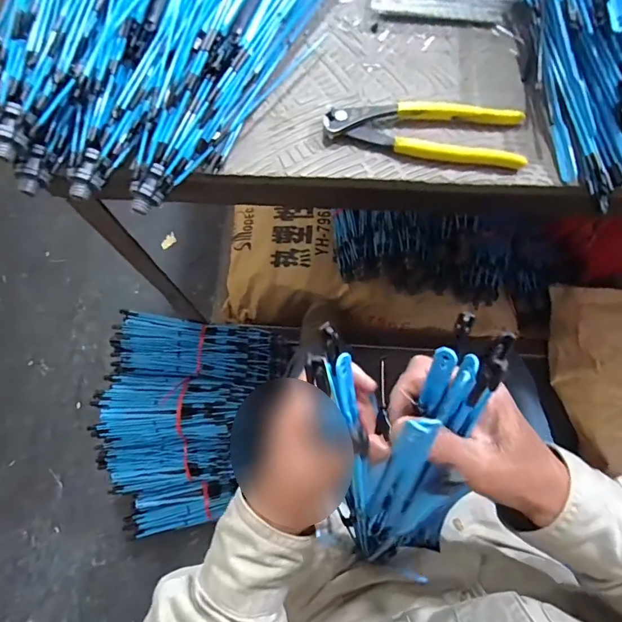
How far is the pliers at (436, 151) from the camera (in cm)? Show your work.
Opposite edges: (327, 136), (526, 157)
Actual size across the line of sight ≈ 17.1 cm
Size in pixels = √((526 - 327)² + (157 - 136)²) = 200 px
Focal length ≈ 430 px
Depth = focal length · actual size / size in pixels = 430 · 17.1 / 200 = 36.8 cm
